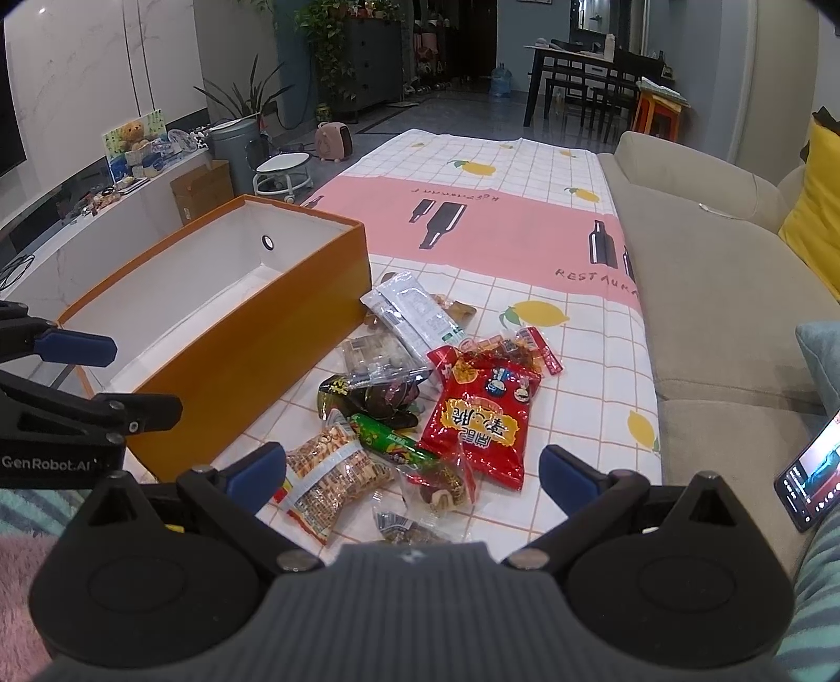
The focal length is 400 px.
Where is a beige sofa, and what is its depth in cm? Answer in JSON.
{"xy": [725, 294], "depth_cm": 48.2}
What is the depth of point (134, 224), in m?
1.289
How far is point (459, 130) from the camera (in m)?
2.624
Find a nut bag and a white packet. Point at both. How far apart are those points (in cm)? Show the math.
Nut bag: pixel (331, 472), depth ≈ 26.5 cm
White packet: pixel (415, 310), depth ≈ 40.1 cm
Difference in the image plane ≈ 14.1 cm
Depth difference = 40.1 - 26.5 = 13.6 cm
Straight-line distance = √(difference in the image plane² + depth difference²) = √(14.1² + 13.6²) = 19.6 cm
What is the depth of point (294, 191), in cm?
163.7
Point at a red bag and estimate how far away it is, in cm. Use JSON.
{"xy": [486, 420], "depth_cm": 31.1}
